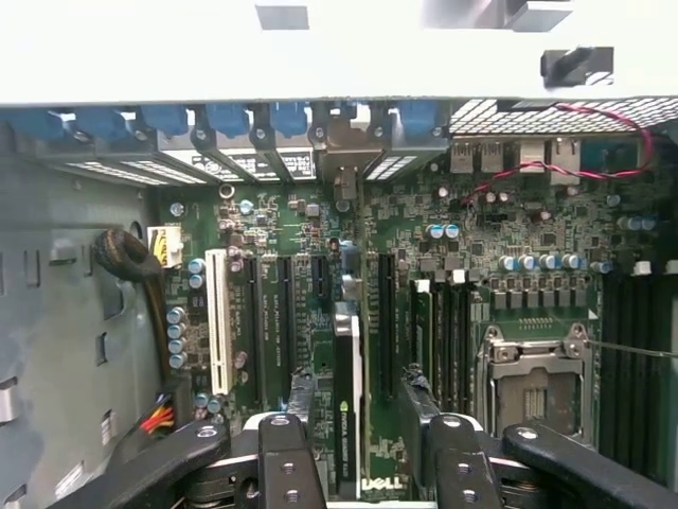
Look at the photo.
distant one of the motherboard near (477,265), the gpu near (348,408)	the motherboard
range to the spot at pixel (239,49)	4.0 inches
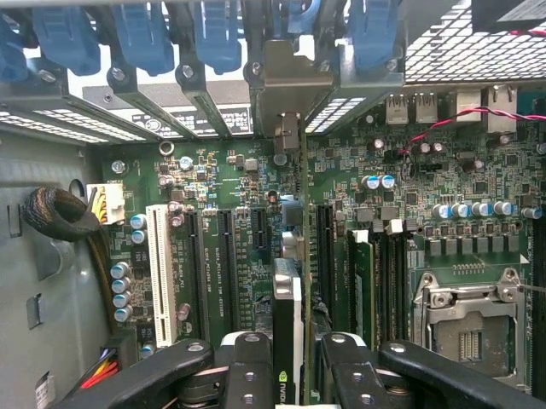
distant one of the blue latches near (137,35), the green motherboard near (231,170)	the green motherboard
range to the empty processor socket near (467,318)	8.6 inches
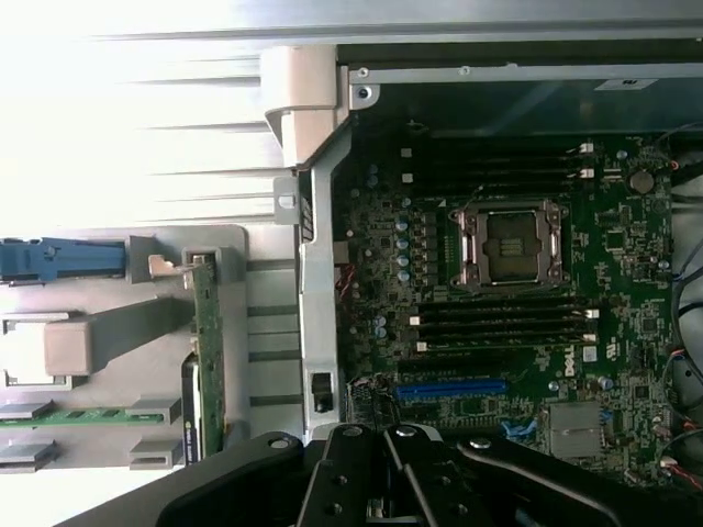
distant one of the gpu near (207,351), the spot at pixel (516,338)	the spot at pixel (516,338)
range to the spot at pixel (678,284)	14.2 inches
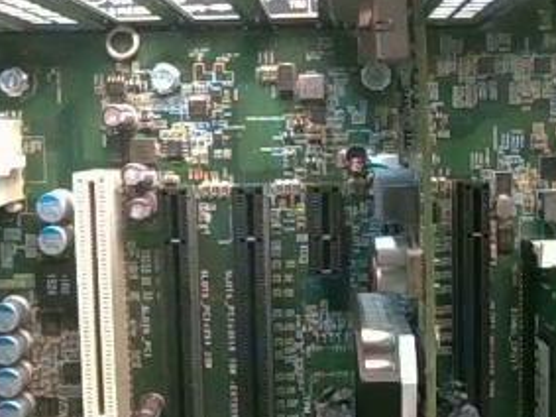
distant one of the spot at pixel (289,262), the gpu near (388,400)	the spot at pixel (289,262)
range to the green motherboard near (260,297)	8.6 inches
